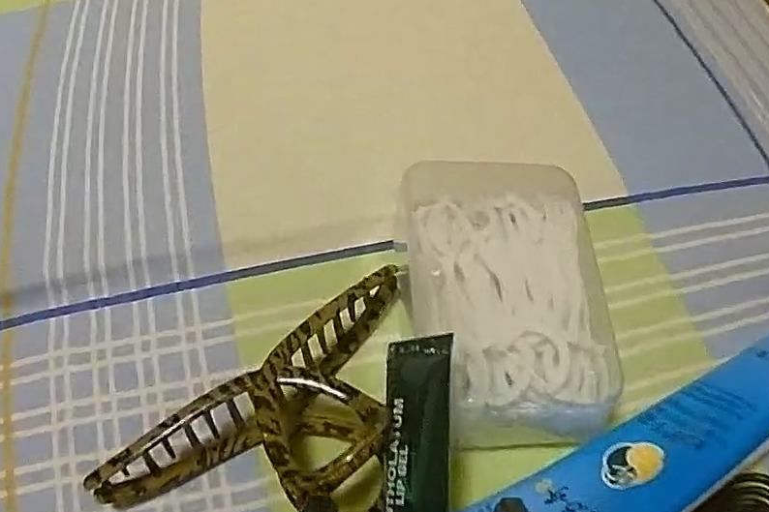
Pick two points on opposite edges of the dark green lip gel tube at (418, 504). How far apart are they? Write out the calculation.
Physical size ≈ 1.6 cm
Edges: (382, 504), (450, 505)
Size in the image = √((450 − 382)² + (505 − 504)²) = 68 px
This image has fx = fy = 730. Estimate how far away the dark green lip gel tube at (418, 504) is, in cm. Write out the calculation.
Depth = focal length × physical size ÷ size in the image = 730 × 1.6 ÷ 68 = 17.2 cm
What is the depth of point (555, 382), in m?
0.182
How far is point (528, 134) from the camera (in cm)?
26.1
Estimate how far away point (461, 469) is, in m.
0.196
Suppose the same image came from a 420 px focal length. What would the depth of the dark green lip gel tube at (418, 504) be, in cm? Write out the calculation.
Depth = focal length × physical size ÷ size in the image = 420 × 1.6 ÷ 68 = 9.9 cm
